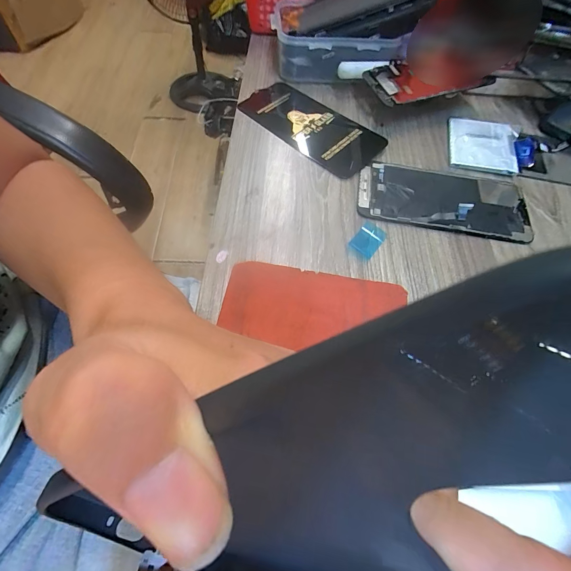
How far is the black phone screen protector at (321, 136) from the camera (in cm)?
34.1
